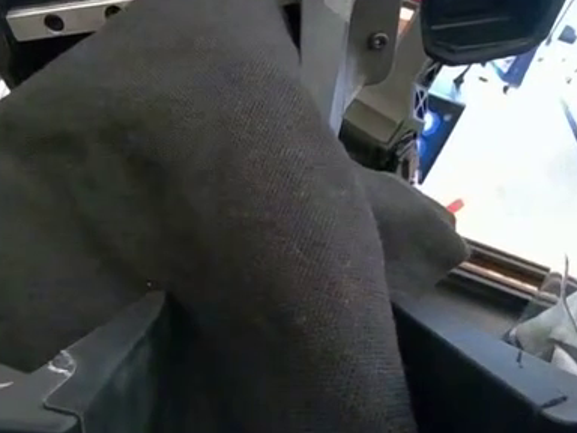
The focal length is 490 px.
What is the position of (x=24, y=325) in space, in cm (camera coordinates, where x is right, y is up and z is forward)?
(-6.1, -2.5, 10.6)

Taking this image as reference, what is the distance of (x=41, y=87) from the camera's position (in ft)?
0.361

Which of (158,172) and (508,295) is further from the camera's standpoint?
(508,295)

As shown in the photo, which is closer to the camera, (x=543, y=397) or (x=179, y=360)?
(x=543, y=397)

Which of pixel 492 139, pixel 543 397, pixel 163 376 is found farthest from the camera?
pixel 492 139

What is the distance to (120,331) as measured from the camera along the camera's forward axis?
0.260ft

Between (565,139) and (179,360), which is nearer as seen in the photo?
(179,360)

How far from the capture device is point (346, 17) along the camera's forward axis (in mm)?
119

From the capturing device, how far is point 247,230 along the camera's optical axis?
86 millimetres

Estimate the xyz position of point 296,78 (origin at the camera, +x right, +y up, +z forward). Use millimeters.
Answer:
(1, 28, 100)

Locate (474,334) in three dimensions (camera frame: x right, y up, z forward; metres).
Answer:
(0.032, -0.020, 0.086)

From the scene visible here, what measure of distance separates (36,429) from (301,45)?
0.317 feet

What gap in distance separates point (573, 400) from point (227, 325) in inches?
2.11

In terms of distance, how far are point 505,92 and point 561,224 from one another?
170.6 cm

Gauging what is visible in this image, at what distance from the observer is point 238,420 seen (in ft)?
0.294

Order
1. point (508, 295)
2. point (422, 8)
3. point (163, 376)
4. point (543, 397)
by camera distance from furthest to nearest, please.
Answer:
point (508, 295)
point (422, 8)
point (163, 376)
point (543, 397)

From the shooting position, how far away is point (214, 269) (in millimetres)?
90

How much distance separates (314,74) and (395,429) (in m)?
0.075

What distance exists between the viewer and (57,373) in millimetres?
64

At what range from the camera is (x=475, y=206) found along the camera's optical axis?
2.420 m

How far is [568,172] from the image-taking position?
3.018 meters

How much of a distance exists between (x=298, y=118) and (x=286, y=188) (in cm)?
1.5

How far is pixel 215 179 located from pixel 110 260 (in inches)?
1.32
